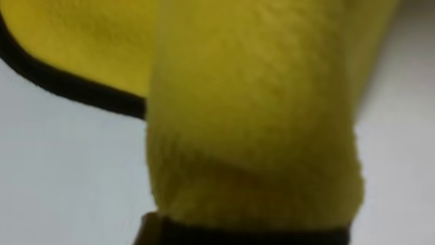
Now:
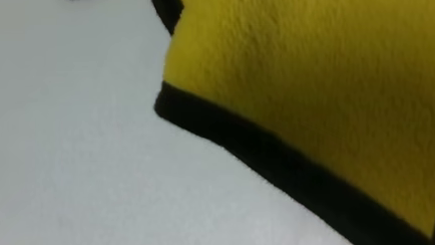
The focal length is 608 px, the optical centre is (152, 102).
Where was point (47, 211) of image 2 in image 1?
out of view
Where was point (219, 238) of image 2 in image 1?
[90, 214]
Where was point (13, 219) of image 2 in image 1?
out of view
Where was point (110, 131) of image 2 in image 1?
out of view
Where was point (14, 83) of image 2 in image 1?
out of view
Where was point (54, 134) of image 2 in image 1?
out of view
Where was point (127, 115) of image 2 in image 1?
out of view
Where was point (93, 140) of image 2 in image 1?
out of view
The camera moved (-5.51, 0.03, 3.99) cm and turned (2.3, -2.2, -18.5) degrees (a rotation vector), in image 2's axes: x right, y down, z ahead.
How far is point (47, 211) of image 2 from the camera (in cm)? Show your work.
Match in image 1: out of view, so can't triangulate
Estimated depth: about 25.3 cm
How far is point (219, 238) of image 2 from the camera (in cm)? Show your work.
Match in image 1: (90, 214)
Lens distortion: small
Without the rotation = (90, 214) rotated by (-2.3, 2.2, 18.5) degrees = (76, 217)
Parallax in x = 76 - 219 = -143 px
Pixels from centre = 76 - 152 = -76 px
Depth = (focal length * move right - pixels from centre * move ahead) / parallax = (608 * (-5.51) - (-76) * 3.99) / (-143) = (-3350.08 - (-303.24)) / (-143) = -3046.84 / (-143) = 21.3 cm
